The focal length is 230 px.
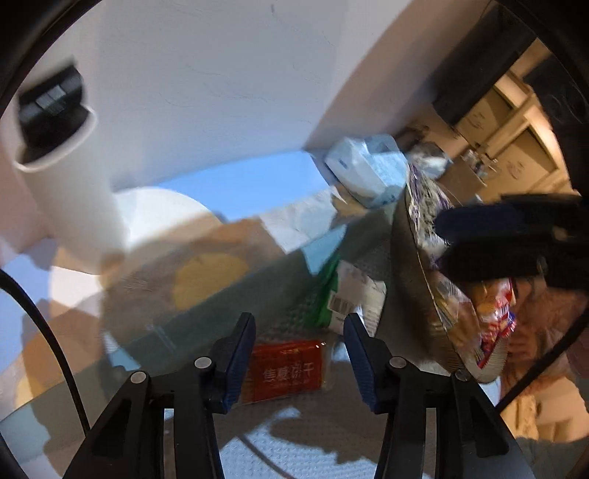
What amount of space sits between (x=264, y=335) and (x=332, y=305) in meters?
0.052

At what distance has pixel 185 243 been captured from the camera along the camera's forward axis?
144 millimetres

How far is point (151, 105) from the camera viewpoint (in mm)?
104

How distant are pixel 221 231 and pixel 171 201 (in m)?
0.050

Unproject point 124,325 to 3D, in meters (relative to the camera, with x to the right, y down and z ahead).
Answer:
(-0.100, 0.040, 0.100)

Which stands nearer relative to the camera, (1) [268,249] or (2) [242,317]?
(2) [242,317]

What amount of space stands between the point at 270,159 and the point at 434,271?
0.210 meters

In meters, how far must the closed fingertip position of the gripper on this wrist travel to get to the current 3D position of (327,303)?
0.035

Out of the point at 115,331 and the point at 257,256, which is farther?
the point at 257,256

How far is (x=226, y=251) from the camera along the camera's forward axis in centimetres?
15.2

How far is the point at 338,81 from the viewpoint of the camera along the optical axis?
187 millimetres

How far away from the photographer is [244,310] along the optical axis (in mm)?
136

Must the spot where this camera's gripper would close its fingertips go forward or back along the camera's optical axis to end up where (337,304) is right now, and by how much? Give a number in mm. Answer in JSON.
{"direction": "forward", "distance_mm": 29}

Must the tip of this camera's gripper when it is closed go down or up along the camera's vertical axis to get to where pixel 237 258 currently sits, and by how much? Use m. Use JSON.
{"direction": "up", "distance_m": 0.034}

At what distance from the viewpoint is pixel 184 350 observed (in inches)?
4.29

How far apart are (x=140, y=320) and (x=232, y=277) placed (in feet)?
0.218

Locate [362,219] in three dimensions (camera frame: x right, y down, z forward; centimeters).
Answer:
(7.0, -4.0, 22.5)

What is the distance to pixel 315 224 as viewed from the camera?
8.50 inches

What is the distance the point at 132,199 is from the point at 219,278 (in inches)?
3.87

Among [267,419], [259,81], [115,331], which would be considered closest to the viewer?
[115,331]

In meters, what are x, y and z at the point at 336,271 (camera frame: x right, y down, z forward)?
(0.031, 0.011, 0.171)

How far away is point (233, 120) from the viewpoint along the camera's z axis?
0.559 ft

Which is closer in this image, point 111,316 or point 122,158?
point 111,316

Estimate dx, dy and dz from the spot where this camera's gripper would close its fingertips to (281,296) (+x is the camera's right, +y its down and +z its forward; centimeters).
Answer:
(-0.9, -0.8, 2.1)

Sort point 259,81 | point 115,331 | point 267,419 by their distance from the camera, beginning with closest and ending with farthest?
point 115,331, point 267,419, point 259,81

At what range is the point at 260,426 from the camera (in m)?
0.116

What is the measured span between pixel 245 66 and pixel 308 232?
0.155m
